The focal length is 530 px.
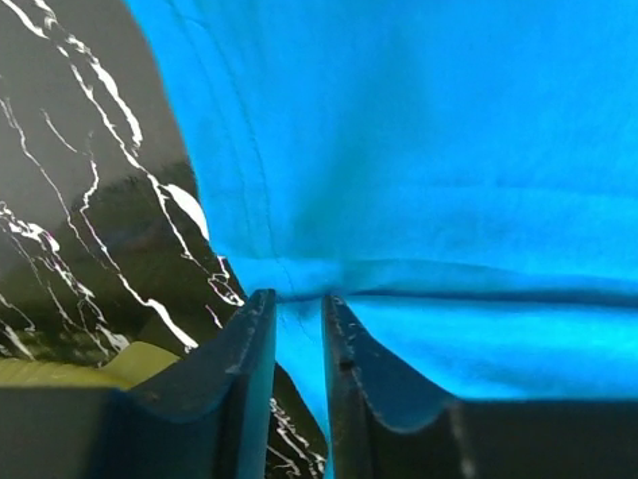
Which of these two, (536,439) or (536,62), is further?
(536,62)

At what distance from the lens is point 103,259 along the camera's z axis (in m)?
0.221

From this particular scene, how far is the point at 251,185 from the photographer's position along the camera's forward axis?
0.139 m

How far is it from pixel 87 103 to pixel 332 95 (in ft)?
0.300

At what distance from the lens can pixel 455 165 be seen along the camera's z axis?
112 millimetres

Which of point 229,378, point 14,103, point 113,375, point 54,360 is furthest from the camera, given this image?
point 54,360

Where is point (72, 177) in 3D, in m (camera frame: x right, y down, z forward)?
(-0.092, -0.023, 0.192)

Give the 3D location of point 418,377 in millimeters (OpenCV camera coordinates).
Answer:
(17, 23, 88)

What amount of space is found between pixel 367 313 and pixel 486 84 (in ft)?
0.244

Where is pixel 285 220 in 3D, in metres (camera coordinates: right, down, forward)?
(-0.009, -0.005, 0.141)

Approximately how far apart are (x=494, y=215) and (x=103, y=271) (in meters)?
0.175

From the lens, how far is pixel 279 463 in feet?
0.894

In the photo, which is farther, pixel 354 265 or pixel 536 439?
pixel 354 265

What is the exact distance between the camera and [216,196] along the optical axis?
0.481ft

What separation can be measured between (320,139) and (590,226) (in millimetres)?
60

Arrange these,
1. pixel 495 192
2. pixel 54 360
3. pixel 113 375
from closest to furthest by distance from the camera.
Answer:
pixel 495 192
pixel 113 375
pixel 54 360

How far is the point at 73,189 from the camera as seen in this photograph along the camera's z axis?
0.198 meters

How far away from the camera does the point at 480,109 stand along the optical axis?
10.3cm

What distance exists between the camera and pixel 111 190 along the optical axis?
0.613ft

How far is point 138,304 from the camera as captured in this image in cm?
23.2

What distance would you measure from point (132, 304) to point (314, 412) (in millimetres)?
94

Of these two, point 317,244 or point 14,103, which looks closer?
point 317,244

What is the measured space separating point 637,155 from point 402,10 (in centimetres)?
5.1
